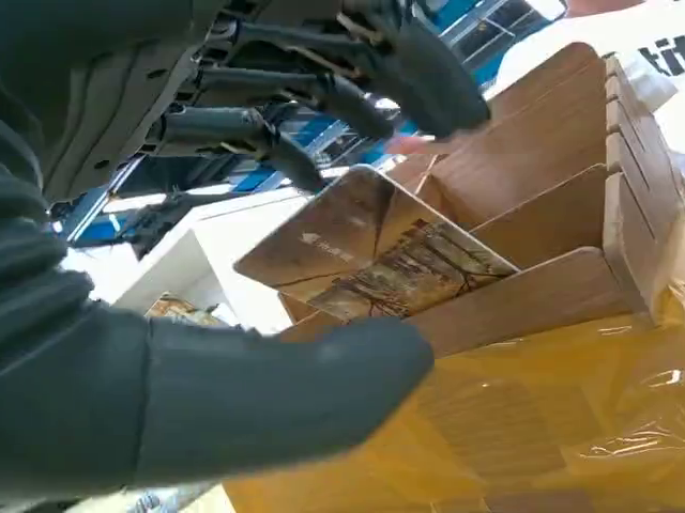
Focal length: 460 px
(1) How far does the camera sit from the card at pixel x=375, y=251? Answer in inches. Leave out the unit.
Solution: 4.2
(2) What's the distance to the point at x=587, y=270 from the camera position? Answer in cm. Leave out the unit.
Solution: 9.2
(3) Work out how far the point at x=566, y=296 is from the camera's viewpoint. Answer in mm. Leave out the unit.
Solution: 96
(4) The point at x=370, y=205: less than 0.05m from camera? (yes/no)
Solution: no
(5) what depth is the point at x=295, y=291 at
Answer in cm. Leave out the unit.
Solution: 12.3
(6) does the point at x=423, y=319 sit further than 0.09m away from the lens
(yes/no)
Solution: yes
